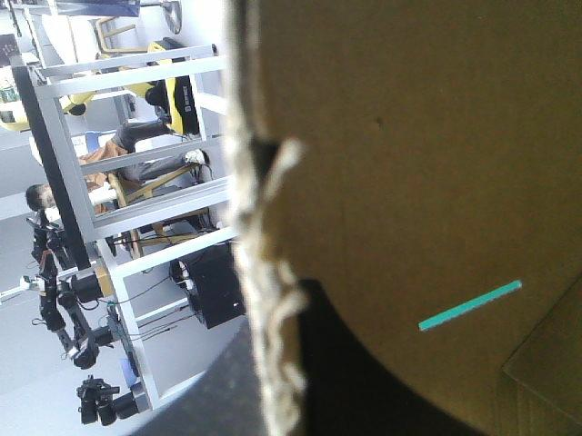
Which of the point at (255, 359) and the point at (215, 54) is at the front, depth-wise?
The point at (255, 359)
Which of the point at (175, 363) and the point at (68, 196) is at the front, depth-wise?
The point at (68, 196)
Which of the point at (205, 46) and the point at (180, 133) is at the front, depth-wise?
The point at (205, 46)
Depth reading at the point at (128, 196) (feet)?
About 8.4 ft
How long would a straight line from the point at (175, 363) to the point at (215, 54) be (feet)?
About 4.8 ft
